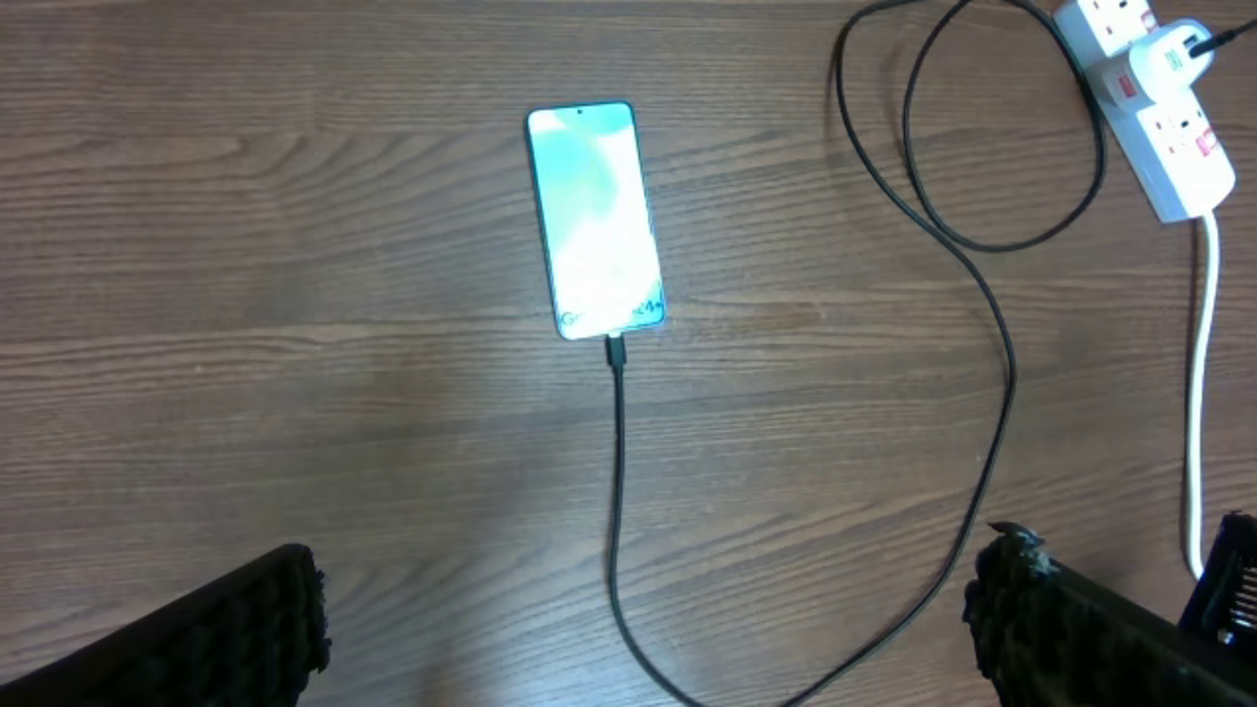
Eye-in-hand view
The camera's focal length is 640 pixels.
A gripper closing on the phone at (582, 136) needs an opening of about 7.3 centimetres.
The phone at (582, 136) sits 43.7 centimetres from the camera.
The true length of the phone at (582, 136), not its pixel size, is 15.6 centimetres.
